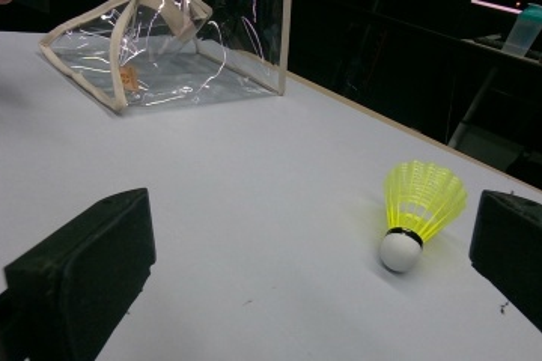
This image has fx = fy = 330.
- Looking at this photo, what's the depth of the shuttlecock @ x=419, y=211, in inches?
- Approximately 9 inches.
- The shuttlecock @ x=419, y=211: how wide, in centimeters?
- Close to 5 centimeters.
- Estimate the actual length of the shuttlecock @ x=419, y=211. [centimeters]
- It's about 8 centimeters long.
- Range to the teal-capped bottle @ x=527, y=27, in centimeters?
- That's 99 centimeters.
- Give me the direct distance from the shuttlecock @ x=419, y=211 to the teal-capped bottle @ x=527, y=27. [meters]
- 1.11 meters
